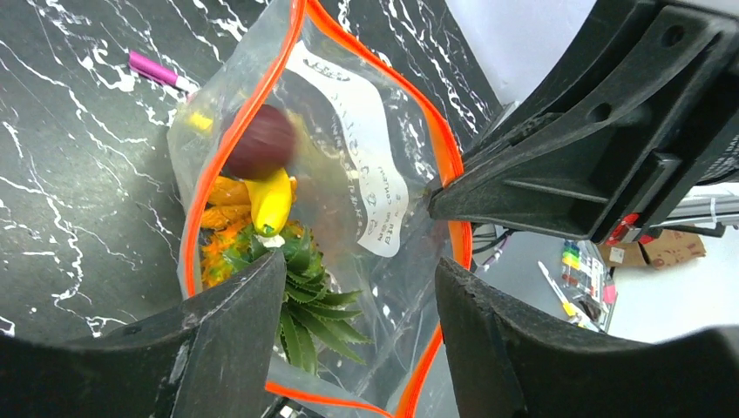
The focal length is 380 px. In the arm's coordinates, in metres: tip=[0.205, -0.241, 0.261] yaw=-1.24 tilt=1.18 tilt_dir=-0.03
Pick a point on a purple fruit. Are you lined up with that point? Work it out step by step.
Purple fruit: at (261, 139)
Going straight down, the gripper lands at: (184, 270)
Offset right in the picture: about 0.001 m
Offset up in the picture: about 0.079 m
Picture right, in the arm's axes = (cos(yaw), sin(yaw)) = (cos(-1.24), sin(-1.24)) = (0.325, -0.946)
Picture up, in the arm's axes = (-sin(yaw), cos(yaw)) = (0.946, 0.325)
Move = offset right * picture right + offset up * picture up = 0.001 * (0.325, -0.946) + 0.079 * (0.946, 0.325) = (0.075, 0.025) m
Goal = tip + move = (0.205, -0.241) + (0.075, 0.025) = (0.280, -0.216) m
Length of the move = sqrt(0.075^2 + 0.025^2) = 0.079 m
Lined up (within 0.02 m)? 0.079 >= 0.02, so no
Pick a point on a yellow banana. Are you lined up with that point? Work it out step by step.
Yellow banana: at (272, 200)
Going straight down, the gripper lands at: (184, 270)
Offset right in the picture: about 0.017 m
Offset up in the picture: about 0.045 m
Picture right, in the arm's axes = (cos(yaw), sin(yaw)) = (cos(-1.24), sin(-1.24)) = (0.325, -0.946)
Picture up, in the arm's axes = (-sin(yaw), cos(yaw)) = (0.946, 0.325)
Move = offset right * picture right + offset up * picture up = 0.017 * (0.325, -0.946) + 0.045 * (0.946, 0.325) = (0.048, -0.001) m
Goal = tip + move = (0.205, -0.241) + (0.048, -0.001) = (0.253, -0.242) m
Length of the move = sqrt(0.048^2 + (-0.001)^2) = 0.048 m
Lined up (within 0.02 m)? 0.048 >= 0.02, so no
